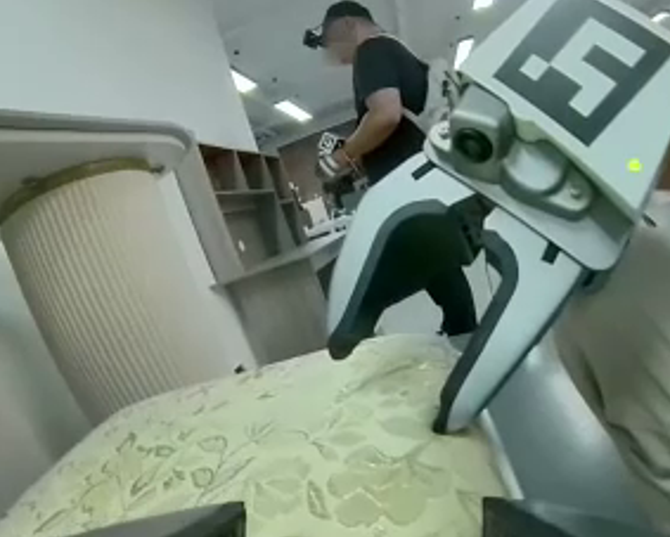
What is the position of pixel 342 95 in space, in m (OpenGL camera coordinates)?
(0.088, 3.033, -6.108)

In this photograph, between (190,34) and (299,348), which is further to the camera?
(190,34)

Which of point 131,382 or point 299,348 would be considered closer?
point 131,382

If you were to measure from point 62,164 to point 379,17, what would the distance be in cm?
447.8

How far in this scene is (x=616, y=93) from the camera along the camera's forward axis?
104 mm

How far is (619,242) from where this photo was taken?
12.0cm

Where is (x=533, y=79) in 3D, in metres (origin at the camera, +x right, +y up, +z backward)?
(0.076, 0.078, -0.124)

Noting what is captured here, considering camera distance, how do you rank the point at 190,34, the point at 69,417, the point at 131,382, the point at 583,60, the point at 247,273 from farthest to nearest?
the point at 190,34
the point at 247,273
the point at 69,417
the point at 131,382
the point at 583,60

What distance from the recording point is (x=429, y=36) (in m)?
4.58

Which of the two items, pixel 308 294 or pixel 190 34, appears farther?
pixel 190 34

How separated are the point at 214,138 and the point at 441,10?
12.201 ft

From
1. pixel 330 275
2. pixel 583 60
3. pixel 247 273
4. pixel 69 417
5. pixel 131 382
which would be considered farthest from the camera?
pixel 330 275

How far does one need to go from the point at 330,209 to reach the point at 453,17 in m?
2.98

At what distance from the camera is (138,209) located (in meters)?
0.55

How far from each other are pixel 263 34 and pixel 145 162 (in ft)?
12.40

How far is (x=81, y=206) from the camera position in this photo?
18.68 inches

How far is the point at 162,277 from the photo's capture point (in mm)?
559

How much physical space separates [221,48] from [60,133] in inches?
88.07

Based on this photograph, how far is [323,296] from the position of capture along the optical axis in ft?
4.71

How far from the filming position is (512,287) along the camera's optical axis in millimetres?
138

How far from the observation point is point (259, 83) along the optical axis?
15.576 feet

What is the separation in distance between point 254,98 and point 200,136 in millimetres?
3266

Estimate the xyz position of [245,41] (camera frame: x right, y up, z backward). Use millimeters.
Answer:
(-969, 2426, -3563)
